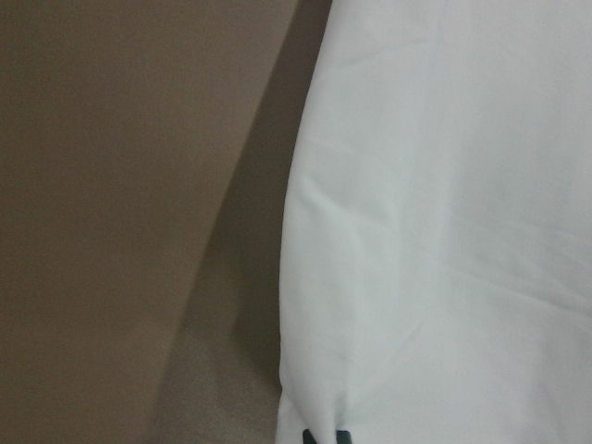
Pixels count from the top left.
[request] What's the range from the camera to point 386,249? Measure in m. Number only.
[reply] 0.196
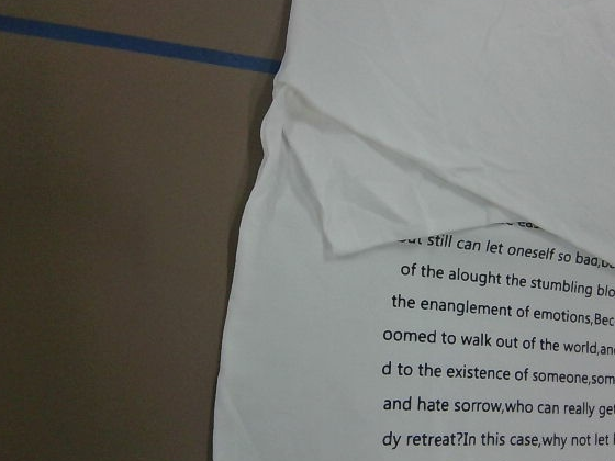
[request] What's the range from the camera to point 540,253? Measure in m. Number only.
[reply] 0.378
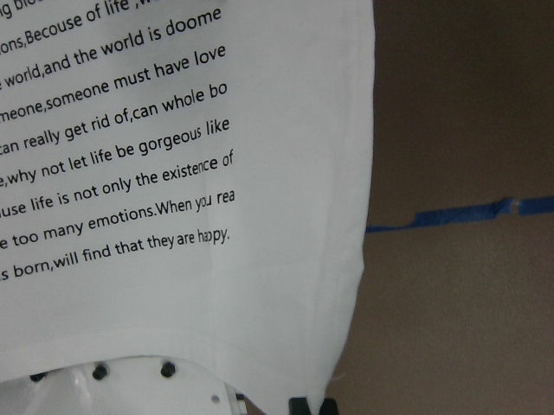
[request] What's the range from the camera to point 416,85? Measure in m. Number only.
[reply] 0.234
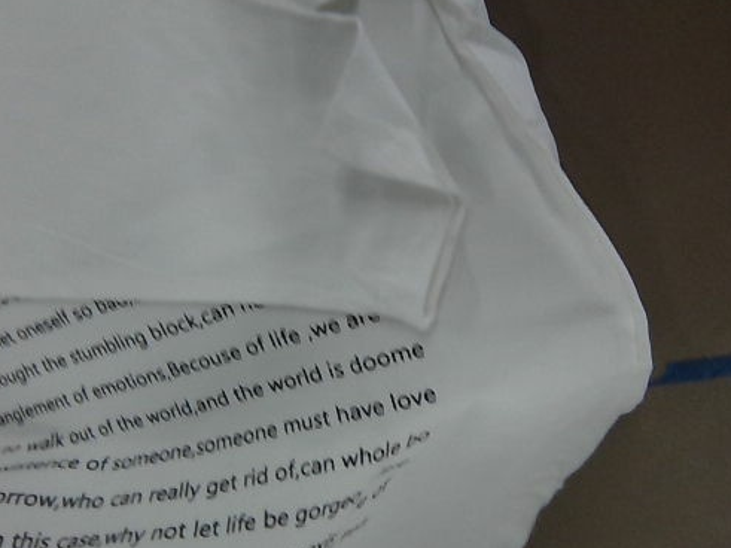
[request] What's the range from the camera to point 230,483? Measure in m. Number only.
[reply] 0.268
